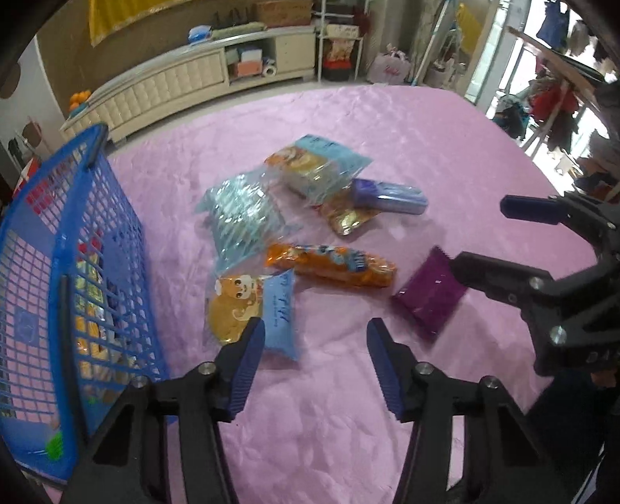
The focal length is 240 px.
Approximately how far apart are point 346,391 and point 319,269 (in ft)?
0.314

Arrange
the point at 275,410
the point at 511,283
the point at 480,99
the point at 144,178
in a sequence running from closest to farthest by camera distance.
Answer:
the point at 511,283
the point at 275,410
the point at 144,178
the point at 480,99

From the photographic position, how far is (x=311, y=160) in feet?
0.694

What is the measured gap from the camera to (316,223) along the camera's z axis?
223 millimetres

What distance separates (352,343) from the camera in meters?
0.170

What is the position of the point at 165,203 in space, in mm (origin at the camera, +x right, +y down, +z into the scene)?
(-165, -57, 234)

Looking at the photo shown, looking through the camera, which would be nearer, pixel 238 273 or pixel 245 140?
pixel 238 273

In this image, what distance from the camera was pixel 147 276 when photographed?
0.190m

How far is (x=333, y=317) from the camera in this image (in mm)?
180

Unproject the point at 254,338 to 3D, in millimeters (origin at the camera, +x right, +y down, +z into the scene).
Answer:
(-25, 38, 100)

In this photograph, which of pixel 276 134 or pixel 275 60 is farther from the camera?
pixel 275 60

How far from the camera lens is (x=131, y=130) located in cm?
101.8

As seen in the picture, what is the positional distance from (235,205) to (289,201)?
0.207 feet

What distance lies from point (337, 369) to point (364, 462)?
81mm

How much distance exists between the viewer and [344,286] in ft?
0.632

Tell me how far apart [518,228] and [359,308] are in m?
0.263

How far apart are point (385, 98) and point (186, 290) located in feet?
1.470

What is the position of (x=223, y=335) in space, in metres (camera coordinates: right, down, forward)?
(-0.061, 0.059, 0.154)

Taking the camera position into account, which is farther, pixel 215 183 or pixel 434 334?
pixel 215 183

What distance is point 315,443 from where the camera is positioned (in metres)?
0.132

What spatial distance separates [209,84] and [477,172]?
1.461 metres

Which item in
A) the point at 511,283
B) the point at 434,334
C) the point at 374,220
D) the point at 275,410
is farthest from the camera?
the point at 374,220

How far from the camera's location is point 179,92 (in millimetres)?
1017
